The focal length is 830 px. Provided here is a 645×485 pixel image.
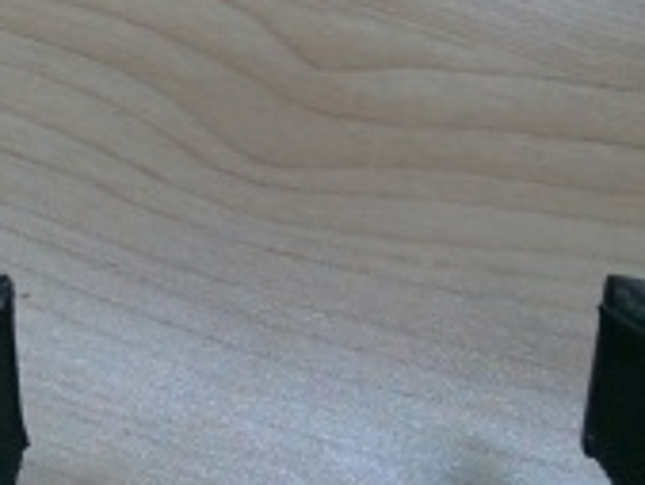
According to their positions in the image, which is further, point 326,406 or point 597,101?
point 597,101

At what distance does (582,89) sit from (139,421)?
10.3 centimetres

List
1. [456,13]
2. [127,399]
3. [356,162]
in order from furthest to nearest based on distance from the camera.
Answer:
1. [456,13]
2. [356,162]
3. [127,399]

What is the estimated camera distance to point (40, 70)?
15.7cm

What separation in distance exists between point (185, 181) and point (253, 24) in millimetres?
39

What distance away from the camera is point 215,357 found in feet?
0.430

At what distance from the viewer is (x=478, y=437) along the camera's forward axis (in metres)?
0.128

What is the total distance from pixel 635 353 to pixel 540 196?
0.065 m

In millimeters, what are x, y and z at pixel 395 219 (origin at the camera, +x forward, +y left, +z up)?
(146, -12, 4)

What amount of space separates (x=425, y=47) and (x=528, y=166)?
0.105 feet

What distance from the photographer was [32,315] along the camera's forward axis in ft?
0.434

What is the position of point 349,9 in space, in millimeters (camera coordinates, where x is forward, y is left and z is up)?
(170, -5, 47)

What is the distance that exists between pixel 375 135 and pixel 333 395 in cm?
5.1

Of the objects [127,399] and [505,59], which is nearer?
[127,399]

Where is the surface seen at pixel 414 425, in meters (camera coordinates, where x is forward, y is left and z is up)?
(0.128, -0.014, -0.028)

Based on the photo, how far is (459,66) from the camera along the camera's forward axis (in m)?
0.165

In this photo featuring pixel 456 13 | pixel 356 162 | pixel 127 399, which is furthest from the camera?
pixel 456 13

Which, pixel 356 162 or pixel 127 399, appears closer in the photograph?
pixel 127 399

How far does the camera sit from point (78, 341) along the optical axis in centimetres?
13.0

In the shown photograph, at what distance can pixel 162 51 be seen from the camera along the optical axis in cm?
16.2

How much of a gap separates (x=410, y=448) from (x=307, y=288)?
3.1 cm

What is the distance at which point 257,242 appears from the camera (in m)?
0.142

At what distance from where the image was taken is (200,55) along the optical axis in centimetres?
16.2
